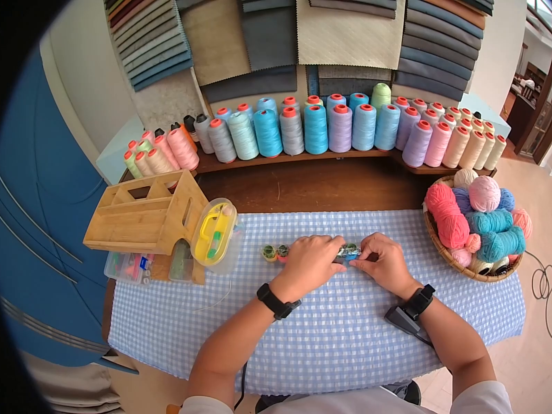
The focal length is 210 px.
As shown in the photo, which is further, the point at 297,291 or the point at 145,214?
the point at 145,214

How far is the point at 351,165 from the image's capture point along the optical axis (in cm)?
55.8

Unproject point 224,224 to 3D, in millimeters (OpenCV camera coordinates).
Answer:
(-106, 34, 424)

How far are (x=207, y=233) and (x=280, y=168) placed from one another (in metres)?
0.282

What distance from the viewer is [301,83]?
1.474 feet

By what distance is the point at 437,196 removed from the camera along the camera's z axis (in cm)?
32.2

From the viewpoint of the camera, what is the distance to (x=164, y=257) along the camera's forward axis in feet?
1.558

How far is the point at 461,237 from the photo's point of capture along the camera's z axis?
0.262 meters

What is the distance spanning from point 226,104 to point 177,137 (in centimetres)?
15.7

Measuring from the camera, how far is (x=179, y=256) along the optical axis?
1.429 feet

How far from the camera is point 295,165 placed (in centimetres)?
59.1

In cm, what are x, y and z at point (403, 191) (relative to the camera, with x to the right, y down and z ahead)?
(33.1, -4.4, 48.4)

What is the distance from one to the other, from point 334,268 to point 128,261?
50.2 cm

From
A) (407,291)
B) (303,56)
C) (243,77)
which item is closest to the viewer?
(407,291)

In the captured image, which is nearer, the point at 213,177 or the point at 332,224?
the point at 332,224

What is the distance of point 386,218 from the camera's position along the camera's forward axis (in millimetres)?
434

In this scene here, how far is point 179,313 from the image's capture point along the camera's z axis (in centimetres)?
39.9

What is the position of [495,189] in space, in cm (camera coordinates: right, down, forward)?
(40.6, -4.0, 23.5)

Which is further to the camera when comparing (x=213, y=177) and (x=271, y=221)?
(x=213, y=177)

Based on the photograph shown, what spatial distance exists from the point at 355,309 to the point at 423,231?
242 millimetres

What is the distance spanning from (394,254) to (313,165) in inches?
13.62

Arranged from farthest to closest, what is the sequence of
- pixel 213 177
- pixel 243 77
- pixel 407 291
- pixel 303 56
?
pixel 213 177 → pixel 243 77 → pixel 303 56 → pixel 407 291

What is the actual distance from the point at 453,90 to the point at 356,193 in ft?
1.332
